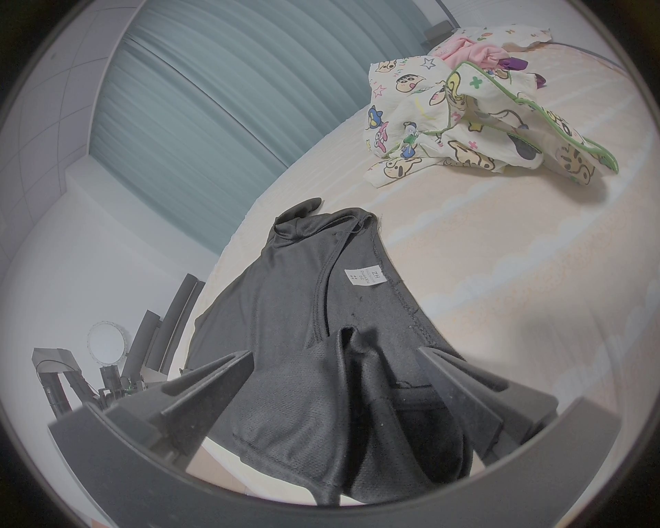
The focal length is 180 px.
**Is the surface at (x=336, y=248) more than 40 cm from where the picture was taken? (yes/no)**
no

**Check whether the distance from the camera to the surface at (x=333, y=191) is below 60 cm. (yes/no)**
yes

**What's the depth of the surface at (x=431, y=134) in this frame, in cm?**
15.7 cm

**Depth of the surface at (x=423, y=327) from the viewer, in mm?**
103 mm

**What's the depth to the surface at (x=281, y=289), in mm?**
243 mm

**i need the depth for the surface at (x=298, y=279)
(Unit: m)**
0.227 m

